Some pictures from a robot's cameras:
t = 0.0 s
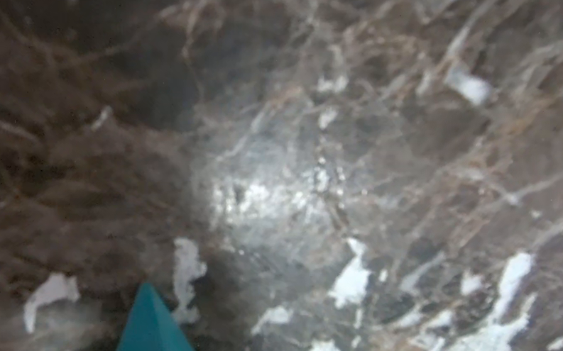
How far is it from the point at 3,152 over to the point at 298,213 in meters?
Estimated: 0.052 metres.
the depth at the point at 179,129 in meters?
I'd estimate 0.072 metres.
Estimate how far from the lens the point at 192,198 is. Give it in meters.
Looks like 0.078 metres.
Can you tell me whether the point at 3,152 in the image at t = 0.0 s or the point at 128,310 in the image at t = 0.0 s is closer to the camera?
The point at 3,152 in the image at t = 0.0 s, by the look of it.
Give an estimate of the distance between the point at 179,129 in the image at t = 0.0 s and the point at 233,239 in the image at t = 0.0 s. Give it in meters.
Looks like 0.024 metres.
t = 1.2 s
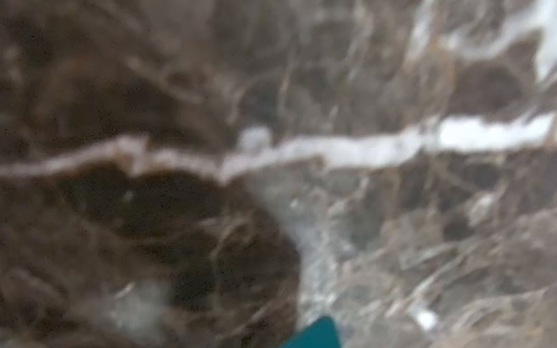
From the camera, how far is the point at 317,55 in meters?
Estimated at 0.064 metres.
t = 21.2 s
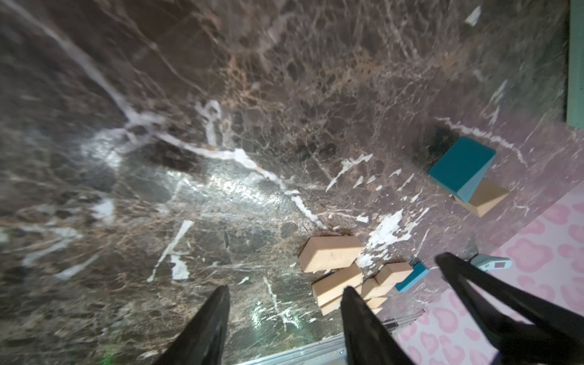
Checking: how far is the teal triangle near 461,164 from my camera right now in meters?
It's about 0.176 metres away.
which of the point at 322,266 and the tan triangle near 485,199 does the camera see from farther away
The tan triangle near 485,199, by depth.
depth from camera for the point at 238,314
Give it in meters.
Somewhere near 0.210 metres.
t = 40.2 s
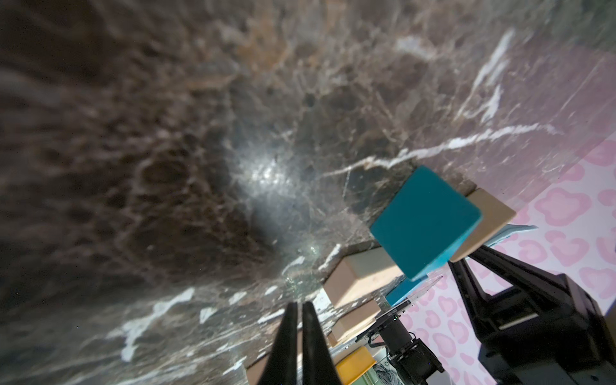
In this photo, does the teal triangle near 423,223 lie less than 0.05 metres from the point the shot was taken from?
no
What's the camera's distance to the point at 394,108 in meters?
Estimated at 0.063 metres.
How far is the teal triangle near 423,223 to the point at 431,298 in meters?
I get 0.876 metres.
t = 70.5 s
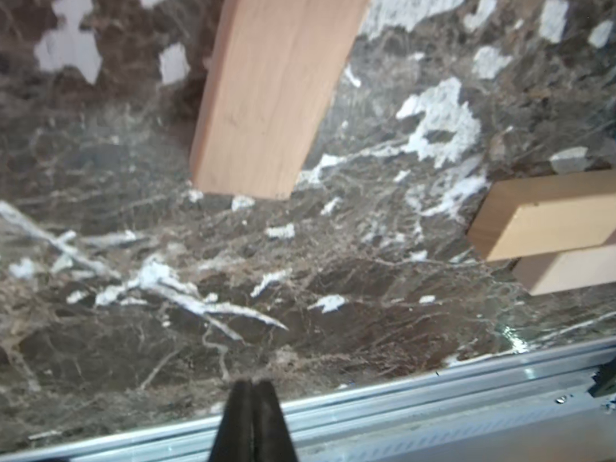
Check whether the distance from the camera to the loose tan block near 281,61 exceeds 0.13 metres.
no
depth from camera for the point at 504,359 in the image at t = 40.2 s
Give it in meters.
Maybe 0.153 metres.
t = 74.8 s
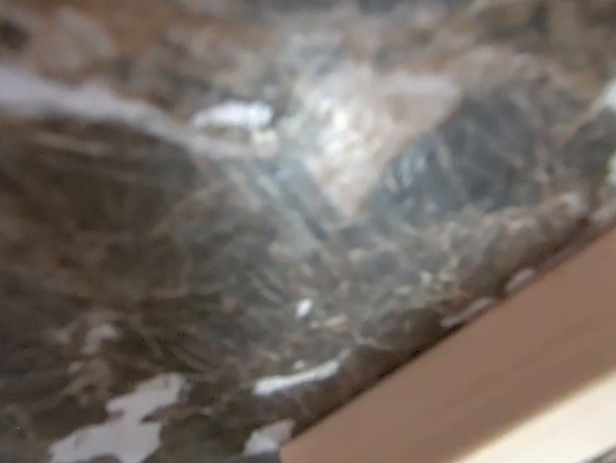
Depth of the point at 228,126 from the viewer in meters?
0.041 metres.
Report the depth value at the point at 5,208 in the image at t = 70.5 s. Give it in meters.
Roughly 0.100 metres.
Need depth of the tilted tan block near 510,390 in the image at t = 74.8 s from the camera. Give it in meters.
It's 0.068 metres away.
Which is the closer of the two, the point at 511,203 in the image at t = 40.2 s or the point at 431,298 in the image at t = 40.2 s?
The point at 511,203 in the image at t = 40.2 s, I think.
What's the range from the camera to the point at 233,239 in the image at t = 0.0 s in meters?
Somewhere near 0.086 metres.
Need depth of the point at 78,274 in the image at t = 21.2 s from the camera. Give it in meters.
0.113 metres, roughly.
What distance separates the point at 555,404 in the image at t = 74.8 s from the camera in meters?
Maybe 0.065 metres.
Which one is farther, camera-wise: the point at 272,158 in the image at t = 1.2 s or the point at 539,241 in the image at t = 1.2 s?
The point at 539,241 in the image at t = 1.2 s, I'd say.
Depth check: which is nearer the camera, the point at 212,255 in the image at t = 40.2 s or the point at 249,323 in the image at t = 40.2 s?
The point at 212,255 in the image at t = 40.2 s.
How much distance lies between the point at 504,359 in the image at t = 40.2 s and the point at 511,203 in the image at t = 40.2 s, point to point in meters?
Close to 0.287 metres.
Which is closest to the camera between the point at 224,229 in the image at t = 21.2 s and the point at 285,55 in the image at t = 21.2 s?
The point at 285,55 in the image at t = 21.2 s is closest.
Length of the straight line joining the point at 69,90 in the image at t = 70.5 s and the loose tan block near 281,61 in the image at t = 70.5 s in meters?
About 0.053 metres, straight-line.
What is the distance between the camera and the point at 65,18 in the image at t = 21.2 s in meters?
The camera is 0.062 metres from the point at 65,18 in the image at t = 21.2 s.
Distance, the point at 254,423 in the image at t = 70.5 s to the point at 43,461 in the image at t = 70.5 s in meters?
My estimate is 0.201 metres.
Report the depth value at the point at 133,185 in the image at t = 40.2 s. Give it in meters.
I'd say 0.041 metres.
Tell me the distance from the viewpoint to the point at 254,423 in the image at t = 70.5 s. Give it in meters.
The depth is 0.082 metres.
